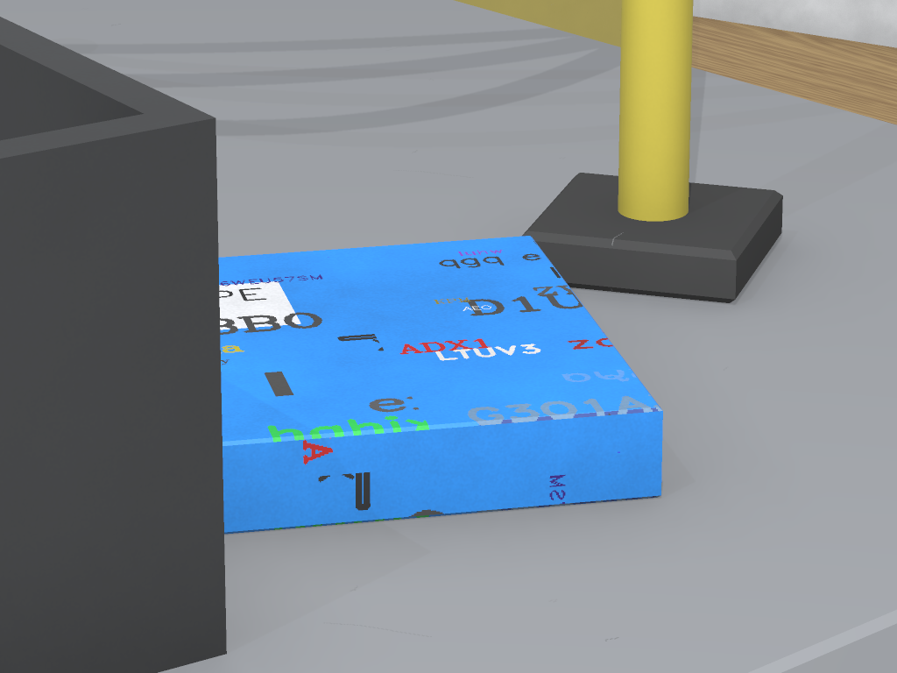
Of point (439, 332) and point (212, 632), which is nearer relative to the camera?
point (212, 632)

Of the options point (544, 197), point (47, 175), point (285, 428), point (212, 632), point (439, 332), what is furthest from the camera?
point (544, 197)

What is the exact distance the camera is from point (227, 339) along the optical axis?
3.150ft

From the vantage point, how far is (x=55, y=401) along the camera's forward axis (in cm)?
79.9

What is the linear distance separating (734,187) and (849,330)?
0.081m

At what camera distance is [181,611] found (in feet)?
2.732

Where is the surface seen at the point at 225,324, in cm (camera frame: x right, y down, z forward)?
(-5.5, -0.3, 97.0)

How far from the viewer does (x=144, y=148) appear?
79.4 centimetres

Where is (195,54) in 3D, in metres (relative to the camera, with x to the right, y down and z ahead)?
(-0.082, -0.092, 1.281)

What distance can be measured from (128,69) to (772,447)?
1.232ft

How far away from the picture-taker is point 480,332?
96.5cm

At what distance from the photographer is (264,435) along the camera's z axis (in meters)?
0.900

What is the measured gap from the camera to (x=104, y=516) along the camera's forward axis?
81.4 centimetres

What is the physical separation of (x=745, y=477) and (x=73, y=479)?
19.7 cm

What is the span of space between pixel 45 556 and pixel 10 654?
2.2 centimetres

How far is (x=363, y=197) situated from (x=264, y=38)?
0.571ft

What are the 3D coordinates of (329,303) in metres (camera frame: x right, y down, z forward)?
(-0.030, -0.008, 0.985)

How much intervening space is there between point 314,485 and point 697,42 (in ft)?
11.261

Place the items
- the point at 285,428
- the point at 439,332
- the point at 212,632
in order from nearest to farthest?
the point at 212,632 < the point at 285,428 < the point at 439,332

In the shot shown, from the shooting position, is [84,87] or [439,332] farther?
[439,332]

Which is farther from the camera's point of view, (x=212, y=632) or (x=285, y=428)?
(x=285, y=428)

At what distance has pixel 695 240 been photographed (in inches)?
41.59

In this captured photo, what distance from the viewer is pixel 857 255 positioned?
1091 millimetres
